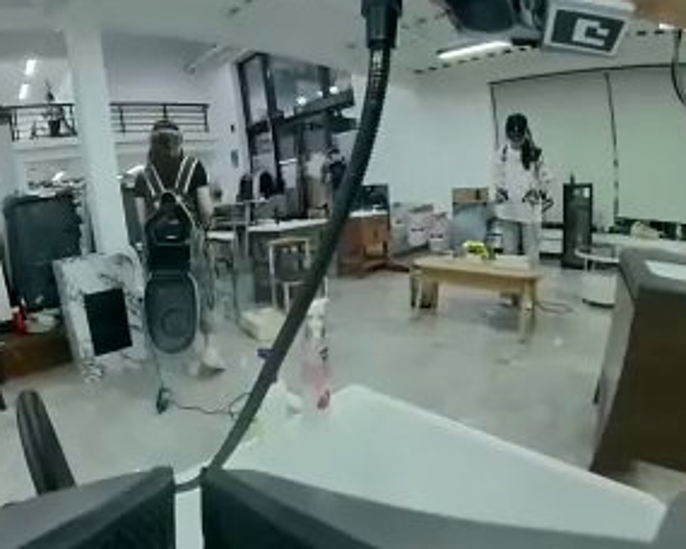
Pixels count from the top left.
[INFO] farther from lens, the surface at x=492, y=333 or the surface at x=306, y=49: surface at x=306, y=49
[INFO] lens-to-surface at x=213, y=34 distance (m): 2.86
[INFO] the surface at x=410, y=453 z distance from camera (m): 0.77
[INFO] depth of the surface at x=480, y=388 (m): 2.07
